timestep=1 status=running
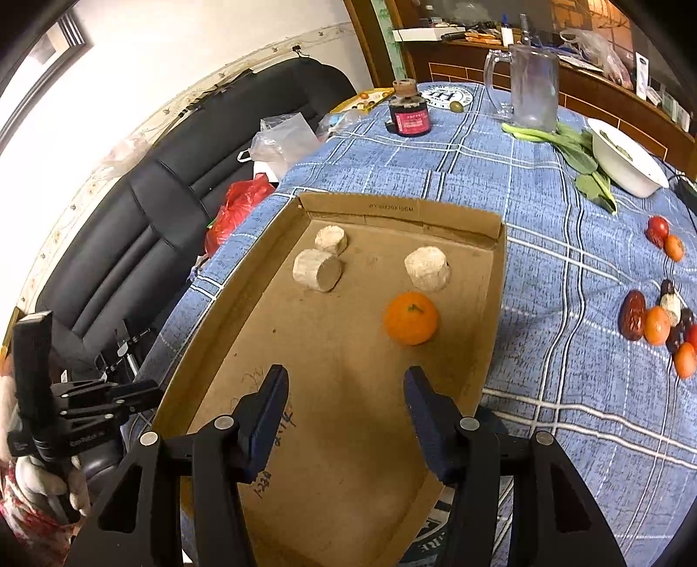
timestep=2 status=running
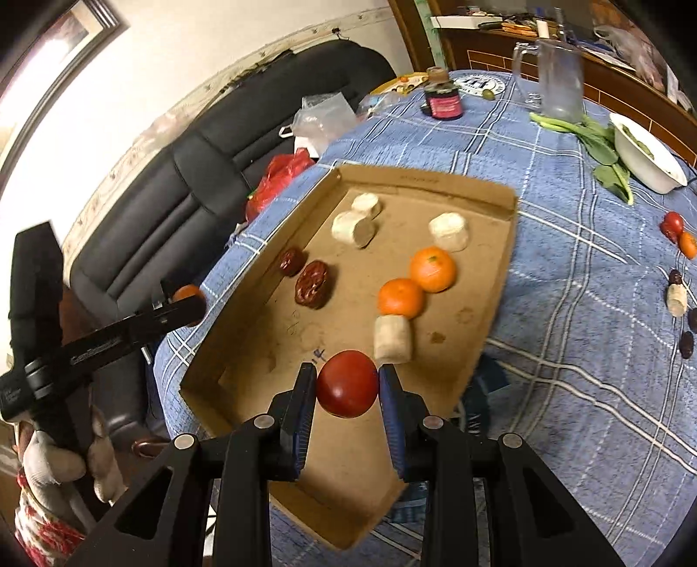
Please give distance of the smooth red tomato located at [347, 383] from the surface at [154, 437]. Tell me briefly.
~101.5 centimeters
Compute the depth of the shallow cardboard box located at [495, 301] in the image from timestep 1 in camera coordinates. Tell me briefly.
Maybe 15.7 centimeters.
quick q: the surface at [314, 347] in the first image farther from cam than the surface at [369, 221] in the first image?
No
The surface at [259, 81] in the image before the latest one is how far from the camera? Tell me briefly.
78.7 centimeters.
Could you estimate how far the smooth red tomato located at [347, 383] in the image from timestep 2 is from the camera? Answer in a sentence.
It's roughly 10.8 centimeters from the lens.
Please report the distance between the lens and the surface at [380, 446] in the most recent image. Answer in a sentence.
That's 16.5 centimeters.
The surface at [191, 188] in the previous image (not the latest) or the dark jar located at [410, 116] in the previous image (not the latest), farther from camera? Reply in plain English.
Farther: the surface at [191, 188] in the previous image (not the latest)
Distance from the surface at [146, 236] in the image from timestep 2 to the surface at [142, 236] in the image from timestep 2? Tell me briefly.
1.6 centimeters or so.
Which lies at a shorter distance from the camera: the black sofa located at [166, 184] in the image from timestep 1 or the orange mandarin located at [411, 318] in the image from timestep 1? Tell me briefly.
The orange mandarin, I think.
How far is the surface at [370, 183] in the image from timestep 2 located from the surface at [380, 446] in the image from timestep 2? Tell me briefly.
25.9 centimeters
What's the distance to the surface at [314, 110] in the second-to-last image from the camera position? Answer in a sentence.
I'd say 92.7 centimeters.
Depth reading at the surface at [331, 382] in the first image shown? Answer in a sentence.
It's 18.4 centimeters away.
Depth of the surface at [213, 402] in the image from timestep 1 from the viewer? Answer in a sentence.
Its depth is about 20.1 centimeters.
